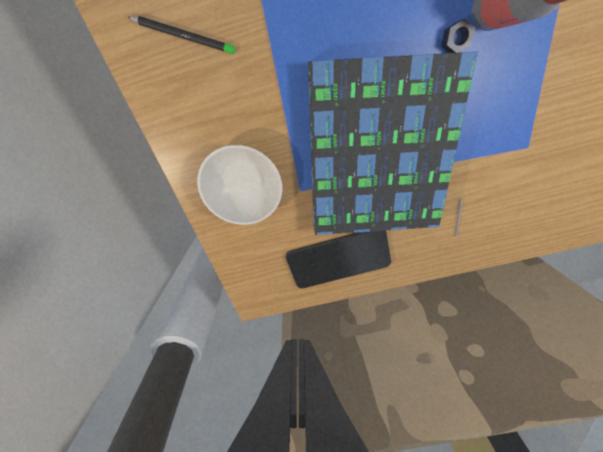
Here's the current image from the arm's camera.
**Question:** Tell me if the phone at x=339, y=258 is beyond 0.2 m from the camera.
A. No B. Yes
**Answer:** B. Yes

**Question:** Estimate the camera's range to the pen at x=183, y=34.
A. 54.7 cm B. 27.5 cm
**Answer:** B. 27.5 cm

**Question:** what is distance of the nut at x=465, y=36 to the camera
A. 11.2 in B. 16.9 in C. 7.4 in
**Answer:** A. 11.2 in

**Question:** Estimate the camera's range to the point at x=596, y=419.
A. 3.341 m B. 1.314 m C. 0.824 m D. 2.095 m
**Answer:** B. 1.314 m

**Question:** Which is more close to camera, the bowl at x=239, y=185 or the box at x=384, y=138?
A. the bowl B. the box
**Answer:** B. the box

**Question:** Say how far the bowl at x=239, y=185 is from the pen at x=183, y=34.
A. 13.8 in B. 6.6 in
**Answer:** B. 6.6 in

